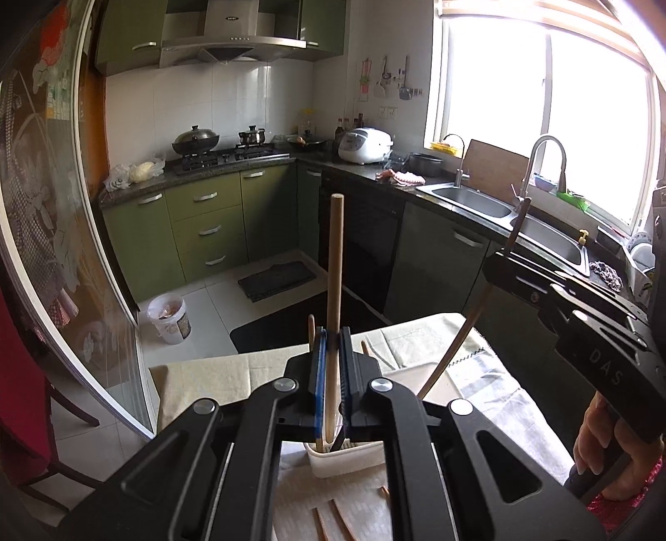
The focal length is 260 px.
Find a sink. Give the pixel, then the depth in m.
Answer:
(479, 200), 1.082 m

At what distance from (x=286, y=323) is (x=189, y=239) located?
31.26 inches

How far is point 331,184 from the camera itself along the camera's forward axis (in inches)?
54.03

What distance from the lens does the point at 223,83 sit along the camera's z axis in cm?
140.9

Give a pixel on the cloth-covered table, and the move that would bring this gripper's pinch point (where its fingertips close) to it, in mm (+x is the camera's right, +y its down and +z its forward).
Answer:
(416, 346), offset (159, 100, 313)

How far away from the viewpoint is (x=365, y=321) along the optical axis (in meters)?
1.44

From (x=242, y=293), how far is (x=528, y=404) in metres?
1.62

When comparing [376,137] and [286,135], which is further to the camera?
[286,135]

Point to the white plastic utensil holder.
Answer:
(346, 460)

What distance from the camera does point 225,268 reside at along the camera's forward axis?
1676 mm

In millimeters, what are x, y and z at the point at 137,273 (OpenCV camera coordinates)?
(-1206, 4, 1263)

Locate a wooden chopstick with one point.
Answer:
(335, 266)

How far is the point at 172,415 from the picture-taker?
0.29m

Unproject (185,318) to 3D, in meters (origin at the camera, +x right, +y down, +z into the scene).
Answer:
(-0.811, 0.252, 1.254)

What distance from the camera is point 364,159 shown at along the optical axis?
1363 mm

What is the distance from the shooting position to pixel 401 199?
103.4cm

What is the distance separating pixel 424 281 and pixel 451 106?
1164mm

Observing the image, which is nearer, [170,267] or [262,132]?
[170,267]

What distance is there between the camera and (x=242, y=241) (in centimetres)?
165.5

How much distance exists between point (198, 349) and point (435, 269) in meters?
1.26
